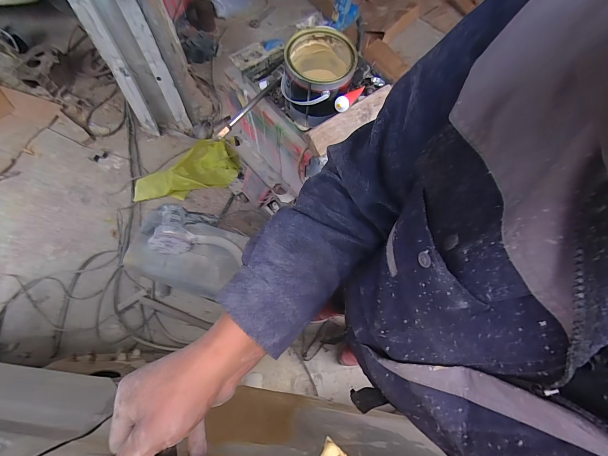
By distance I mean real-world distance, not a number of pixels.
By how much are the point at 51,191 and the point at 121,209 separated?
1.432 ft

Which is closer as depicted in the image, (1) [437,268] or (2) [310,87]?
(1) [437,268]

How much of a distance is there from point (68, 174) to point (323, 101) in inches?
68.14

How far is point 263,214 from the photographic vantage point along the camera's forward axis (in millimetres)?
1628

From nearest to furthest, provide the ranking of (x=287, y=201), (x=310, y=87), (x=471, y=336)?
(x=471, y=336) < (x=310, y=87) < (x=287, y=201)

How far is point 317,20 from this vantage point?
2.971 ft

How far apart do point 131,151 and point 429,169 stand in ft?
6.43

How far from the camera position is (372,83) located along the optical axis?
84.5 cm

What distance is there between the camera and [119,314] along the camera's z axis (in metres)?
1.38

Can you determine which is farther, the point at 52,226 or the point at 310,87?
the point at 52,226

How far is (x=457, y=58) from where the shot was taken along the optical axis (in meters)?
0.25

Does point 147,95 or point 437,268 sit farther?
point 147,95

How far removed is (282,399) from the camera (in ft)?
2.46

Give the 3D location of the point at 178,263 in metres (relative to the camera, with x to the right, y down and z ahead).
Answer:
(-0.473, 0.132, 1.140)

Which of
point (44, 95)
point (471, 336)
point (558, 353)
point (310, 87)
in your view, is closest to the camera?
point (558, 353)

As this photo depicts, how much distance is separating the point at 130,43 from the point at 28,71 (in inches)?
39.81

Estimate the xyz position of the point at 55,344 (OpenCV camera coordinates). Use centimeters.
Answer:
(-111.0, 52.1, 135.3)

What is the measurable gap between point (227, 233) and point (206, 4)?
1.97 m

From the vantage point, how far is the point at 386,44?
2.12 m

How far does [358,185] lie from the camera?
32.6cm

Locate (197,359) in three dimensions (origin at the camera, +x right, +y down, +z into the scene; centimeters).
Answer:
(-9.6, 11.8, 27.2)

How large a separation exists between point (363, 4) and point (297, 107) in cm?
192.7

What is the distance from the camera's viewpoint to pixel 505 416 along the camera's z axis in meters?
0.21
